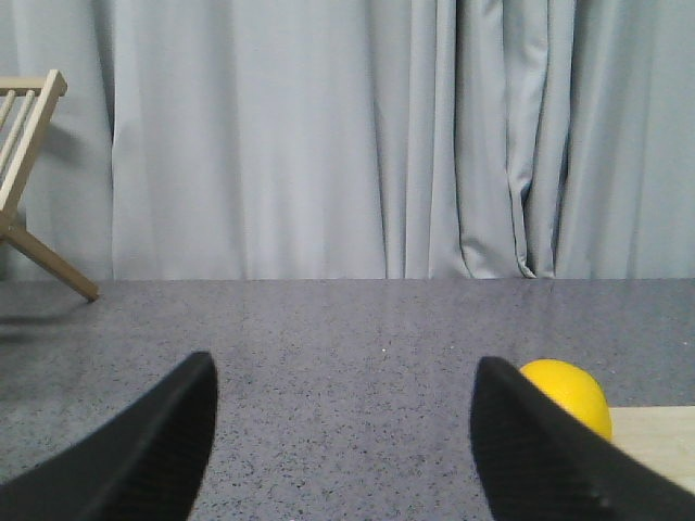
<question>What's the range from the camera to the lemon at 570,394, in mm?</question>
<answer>approximately 339mm</answer>
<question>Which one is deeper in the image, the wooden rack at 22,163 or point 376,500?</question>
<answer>the wooden rack at 22,163</answer>
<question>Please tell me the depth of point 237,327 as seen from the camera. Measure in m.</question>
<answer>approximately 0.611m</answer>
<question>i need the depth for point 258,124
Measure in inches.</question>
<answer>approximately 27.6in</answer>
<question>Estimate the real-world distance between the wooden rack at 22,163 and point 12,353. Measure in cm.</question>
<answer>approximately 19.5cm</answer>
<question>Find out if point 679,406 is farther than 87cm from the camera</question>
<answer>nope</answer>
